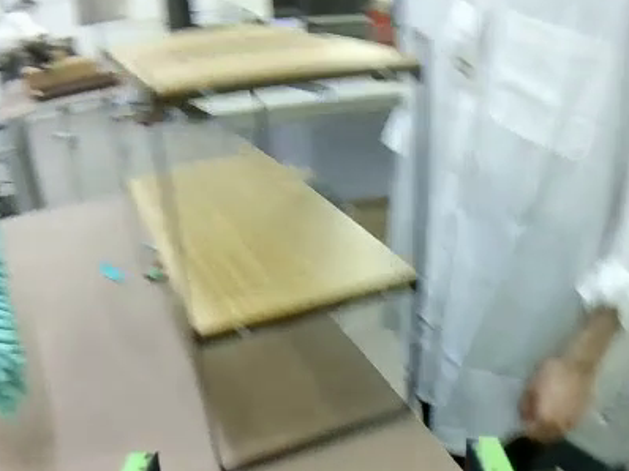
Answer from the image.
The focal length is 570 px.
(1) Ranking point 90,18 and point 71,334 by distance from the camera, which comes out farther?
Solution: point 90,18
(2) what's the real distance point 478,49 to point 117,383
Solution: 21.5 inches
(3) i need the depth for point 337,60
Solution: 15.9 inches
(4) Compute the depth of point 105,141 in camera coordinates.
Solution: 170.7 inches
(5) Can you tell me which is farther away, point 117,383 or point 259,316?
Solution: point 117,383
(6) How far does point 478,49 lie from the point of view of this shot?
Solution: 22.5 inches
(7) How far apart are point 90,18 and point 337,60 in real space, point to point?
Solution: 237.5 inches
